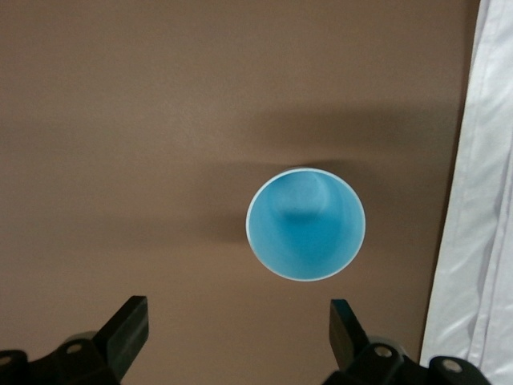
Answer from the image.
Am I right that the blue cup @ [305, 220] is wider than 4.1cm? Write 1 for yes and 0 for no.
1
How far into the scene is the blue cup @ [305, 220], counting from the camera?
around 28.3cm
